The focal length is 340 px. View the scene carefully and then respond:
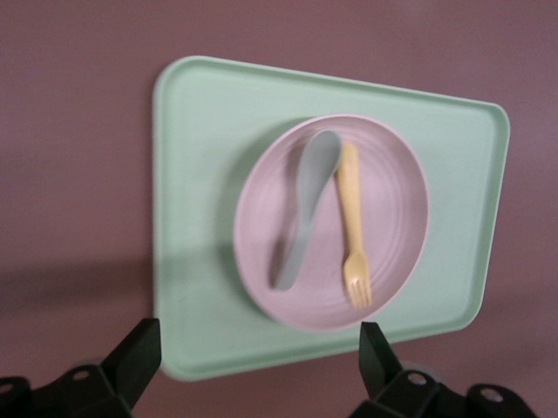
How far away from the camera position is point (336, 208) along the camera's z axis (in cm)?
32.0

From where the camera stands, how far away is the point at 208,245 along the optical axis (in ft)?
0.927

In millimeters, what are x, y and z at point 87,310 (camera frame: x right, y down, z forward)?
(-150, 76, 259)

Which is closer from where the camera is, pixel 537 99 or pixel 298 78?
pixel 298 78

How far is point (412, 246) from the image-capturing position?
346 millimetres

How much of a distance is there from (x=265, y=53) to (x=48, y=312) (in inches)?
10.28

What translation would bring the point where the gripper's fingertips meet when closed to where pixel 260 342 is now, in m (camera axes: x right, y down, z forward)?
(-0.010, 0.059, 0.150)

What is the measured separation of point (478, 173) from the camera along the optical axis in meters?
0.386

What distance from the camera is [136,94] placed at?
247 mm

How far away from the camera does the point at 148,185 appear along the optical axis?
0.854 ft

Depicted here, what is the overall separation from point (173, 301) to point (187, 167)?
0.364ft

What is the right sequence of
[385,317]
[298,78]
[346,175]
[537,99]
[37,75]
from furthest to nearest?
1. [537,99]
2. [385,317]
3. [346,175]
4. [298,78]
5. [37,75]

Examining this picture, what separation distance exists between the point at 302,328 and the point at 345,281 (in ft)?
0.210

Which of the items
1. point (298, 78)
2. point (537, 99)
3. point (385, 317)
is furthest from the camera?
point (537, 99)

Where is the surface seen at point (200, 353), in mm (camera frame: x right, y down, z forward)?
(-71, 123, 294)

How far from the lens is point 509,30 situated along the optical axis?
366 mm

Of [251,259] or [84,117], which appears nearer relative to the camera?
[84,117]

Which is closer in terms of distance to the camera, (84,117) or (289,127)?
(84,117)

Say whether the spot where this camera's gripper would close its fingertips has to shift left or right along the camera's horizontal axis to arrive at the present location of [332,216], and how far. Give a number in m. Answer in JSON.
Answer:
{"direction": "right", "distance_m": 0.058}

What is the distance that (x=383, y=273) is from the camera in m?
0.347

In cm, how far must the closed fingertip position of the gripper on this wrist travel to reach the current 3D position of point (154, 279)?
14.2

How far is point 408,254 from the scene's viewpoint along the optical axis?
0.347 metres

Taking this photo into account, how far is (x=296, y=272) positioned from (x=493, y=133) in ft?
0.922

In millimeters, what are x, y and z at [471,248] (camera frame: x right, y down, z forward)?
(229, 43, 405)

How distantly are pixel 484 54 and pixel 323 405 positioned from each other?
41.4 centimetres

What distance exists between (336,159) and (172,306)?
0.617 feet

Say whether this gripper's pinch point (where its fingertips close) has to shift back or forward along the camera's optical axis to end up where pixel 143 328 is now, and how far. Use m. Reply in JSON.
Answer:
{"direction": "back", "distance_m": 0.027}
